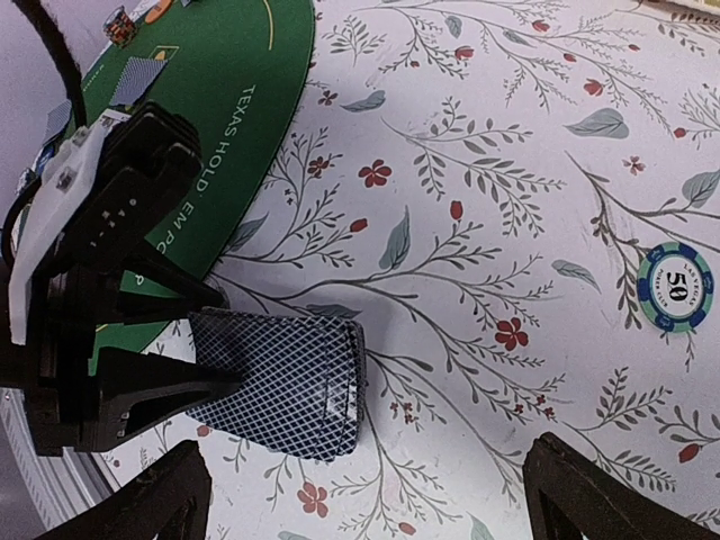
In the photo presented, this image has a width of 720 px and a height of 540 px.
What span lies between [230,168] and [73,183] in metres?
0.159

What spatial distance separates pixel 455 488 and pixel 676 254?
0.142 meters

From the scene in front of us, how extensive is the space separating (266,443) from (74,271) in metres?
0.114

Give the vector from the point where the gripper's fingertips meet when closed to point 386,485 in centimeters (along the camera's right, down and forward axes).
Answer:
(1.0, 4.6, 6.1)

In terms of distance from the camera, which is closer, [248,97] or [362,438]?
[362,438]

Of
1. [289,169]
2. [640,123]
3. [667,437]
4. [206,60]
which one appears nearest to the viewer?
[667,437]

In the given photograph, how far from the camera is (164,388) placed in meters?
0.133

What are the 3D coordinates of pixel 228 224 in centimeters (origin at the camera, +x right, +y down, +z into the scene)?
(-8.1, -2.6, 22.2)

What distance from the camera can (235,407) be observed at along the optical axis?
171 millimetres

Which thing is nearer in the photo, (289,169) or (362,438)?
(362,438)

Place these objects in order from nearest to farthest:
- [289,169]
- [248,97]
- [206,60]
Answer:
[289,169], [248,97], [206,60]

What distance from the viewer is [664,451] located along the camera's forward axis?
0.114 meters

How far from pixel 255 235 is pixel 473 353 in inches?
5.30

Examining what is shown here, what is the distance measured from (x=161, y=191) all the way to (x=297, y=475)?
0.147 meters

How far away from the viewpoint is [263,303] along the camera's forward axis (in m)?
0.201

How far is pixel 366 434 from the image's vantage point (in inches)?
6.47

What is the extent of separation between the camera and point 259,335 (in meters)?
0.170

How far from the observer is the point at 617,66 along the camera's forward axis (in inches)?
6.27

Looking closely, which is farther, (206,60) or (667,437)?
(206,60)

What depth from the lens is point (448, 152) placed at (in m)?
0.184

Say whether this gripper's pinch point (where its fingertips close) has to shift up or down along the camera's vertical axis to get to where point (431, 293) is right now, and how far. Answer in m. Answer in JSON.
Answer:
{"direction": "up", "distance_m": 0.041}

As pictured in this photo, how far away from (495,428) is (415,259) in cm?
8.4

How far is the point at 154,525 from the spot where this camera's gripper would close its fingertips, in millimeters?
57

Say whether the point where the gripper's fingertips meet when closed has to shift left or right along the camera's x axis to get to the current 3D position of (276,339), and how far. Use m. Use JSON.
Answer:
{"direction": "left", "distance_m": 0.040}

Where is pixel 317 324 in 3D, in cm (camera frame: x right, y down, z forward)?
(-1.9, 2.4, 15.9)

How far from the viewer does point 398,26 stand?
21.8cm

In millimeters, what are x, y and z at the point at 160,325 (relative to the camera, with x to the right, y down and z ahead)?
(-131, 38, 225)
